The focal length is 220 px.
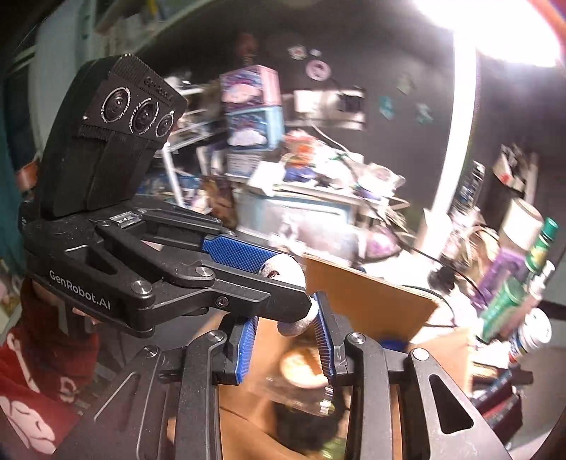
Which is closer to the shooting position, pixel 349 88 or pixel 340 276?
pixel 340 276

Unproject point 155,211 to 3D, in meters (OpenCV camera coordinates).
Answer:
(-0.084, -0.019, 0.125)

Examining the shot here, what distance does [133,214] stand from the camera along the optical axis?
0.355 ft

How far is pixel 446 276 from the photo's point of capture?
30.7 centimetres

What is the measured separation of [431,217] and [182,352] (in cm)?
38.9

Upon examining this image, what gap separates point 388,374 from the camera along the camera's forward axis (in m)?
0.062

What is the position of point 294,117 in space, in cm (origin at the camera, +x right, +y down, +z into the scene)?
(3.0, -30.4, 47.5)

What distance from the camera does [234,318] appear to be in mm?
93

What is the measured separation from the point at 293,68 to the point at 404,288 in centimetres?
50.7

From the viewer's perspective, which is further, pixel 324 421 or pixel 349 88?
pixel 349 88

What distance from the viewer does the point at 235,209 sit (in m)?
0.506

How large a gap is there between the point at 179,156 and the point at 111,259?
1.874ft

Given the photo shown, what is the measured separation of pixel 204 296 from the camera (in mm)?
77

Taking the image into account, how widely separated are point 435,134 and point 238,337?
1.640 feet

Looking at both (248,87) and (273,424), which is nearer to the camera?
(273,424)

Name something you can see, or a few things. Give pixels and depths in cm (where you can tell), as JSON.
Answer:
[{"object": "red sleeve", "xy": [39, 340]}, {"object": "ball", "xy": [286, 272], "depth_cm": 12.3}]

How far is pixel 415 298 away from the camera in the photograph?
0.150m

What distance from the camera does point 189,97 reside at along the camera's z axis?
38.4cm
